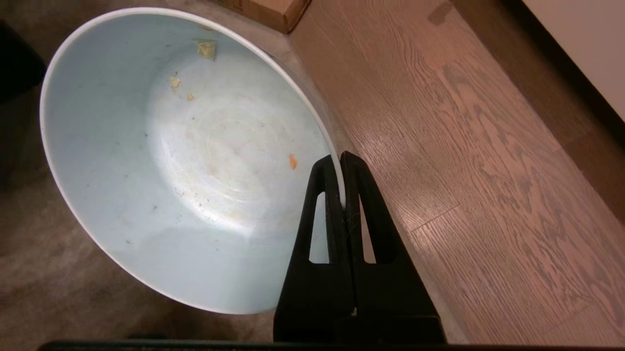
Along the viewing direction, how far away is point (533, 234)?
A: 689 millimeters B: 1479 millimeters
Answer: A
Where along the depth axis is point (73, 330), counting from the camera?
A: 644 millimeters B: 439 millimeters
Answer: A
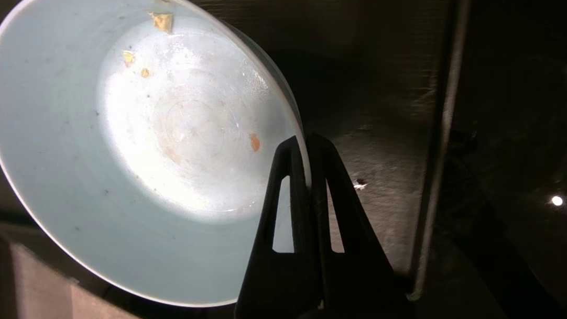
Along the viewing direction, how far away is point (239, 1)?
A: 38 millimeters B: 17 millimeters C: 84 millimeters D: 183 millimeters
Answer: D
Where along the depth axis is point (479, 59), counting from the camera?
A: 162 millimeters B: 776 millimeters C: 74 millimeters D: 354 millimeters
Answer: A
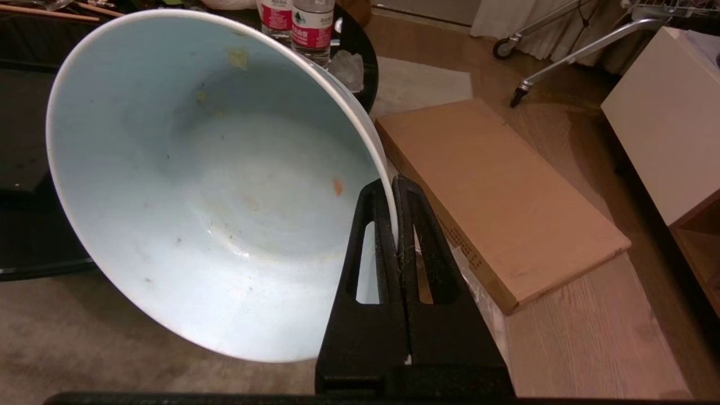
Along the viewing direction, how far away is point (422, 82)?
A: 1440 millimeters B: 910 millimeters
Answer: A
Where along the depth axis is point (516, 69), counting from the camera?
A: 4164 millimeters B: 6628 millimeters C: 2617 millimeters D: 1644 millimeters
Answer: D
